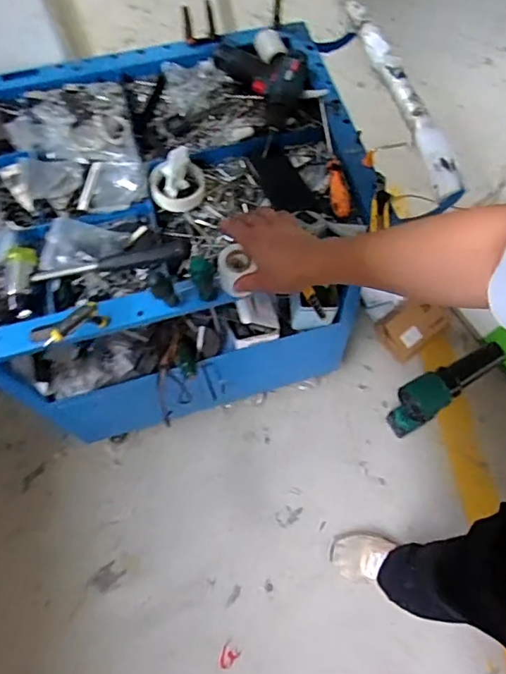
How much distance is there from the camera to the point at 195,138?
0.989 metres

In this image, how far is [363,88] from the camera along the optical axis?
196.8 centimetres

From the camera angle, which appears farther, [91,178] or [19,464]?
[19,464]

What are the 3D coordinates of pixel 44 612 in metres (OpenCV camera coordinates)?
(-0.494, 0.657, 1.363)

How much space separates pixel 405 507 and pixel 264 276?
1.034 metres

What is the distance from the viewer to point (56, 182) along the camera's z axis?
0.925 metres

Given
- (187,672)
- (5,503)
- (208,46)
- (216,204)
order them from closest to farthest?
(216,204) → (208,46) → (187,672) → (5,503)

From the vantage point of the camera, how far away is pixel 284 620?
1336mm

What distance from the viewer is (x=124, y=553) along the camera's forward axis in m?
1.400

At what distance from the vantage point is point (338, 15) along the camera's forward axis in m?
2.271

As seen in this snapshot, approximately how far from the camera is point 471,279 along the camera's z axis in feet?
1.601

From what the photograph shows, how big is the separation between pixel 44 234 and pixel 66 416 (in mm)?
491

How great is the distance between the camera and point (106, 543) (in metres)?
1.416

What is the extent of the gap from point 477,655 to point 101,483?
1.025 meters

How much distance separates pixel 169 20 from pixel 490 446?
82.98 inches

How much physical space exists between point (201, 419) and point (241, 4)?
184.7 cm

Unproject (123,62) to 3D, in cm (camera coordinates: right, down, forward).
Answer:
(-25.0, -53.6, 103.1)

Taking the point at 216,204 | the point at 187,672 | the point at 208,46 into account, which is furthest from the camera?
the point at 187,672

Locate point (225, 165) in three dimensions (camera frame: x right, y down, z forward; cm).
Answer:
(-4.7, -30.8, 94.1)

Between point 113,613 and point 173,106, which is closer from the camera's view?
point 173,106

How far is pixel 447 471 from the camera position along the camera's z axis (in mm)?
1468

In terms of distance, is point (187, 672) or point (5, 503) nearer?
point (187, 672)

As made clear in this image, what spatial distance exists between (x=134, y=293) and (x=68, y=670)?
1001mm
